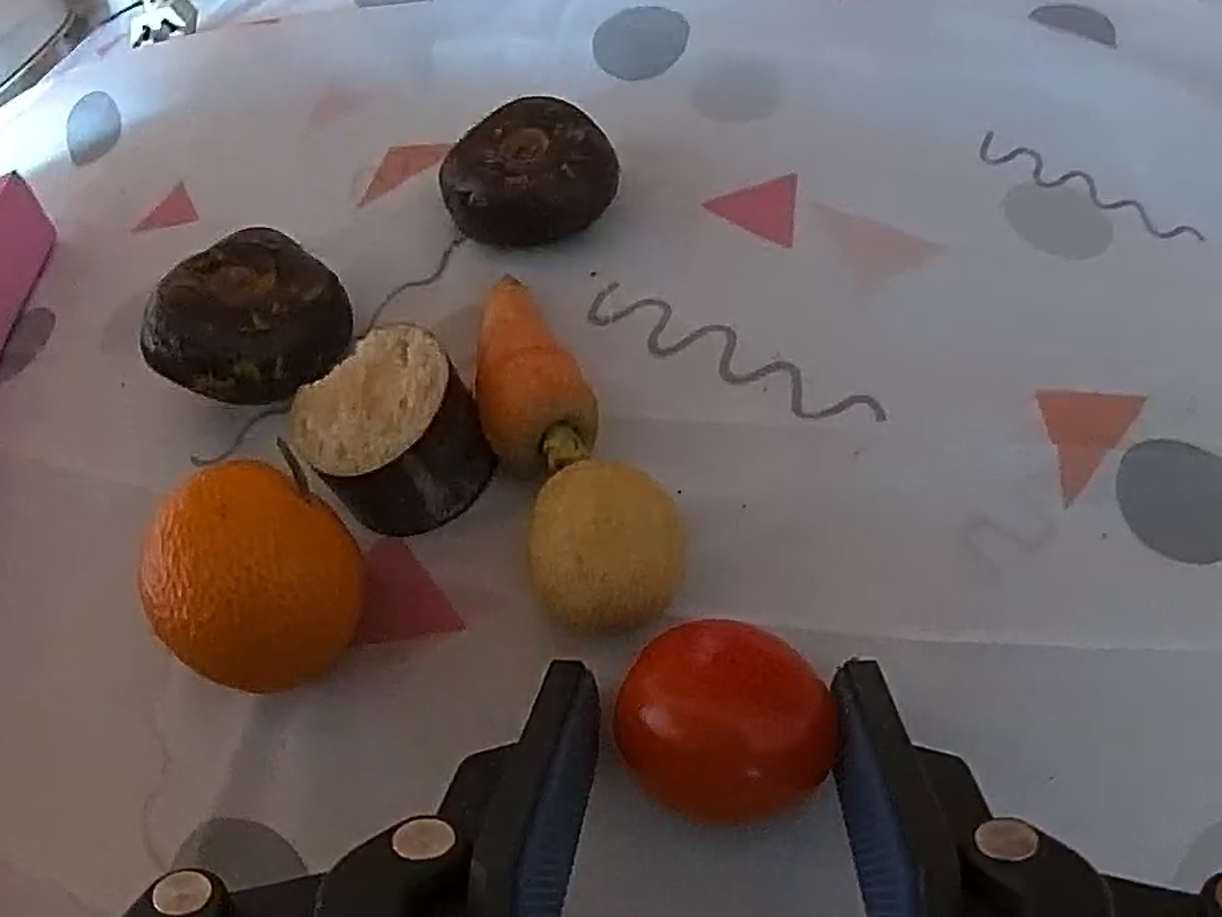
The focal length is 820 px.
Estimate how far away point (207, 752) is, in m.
0.119
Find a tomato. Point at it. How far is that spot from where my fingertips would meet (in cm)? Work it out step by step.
Where the fingertips would meet: at (719, 691), depth ≈ 12.9 cm
Tomato: at (726, 719), depth ≈ 10.4 cm
Forward = object depth − fingertip depth = 10.4 − 12.9 = -2.5 cm
Right of the fingertips ≈ 0.1 cm
Down from the fingertips ≈ -0.3 cm
Total distance = √(forward² + right² + down²) = √((-2.5)² + 0.1² + (-0.3)²) = 2.5 cm
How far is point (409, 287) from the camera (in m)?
0.185
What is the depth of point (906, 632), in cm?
13.2
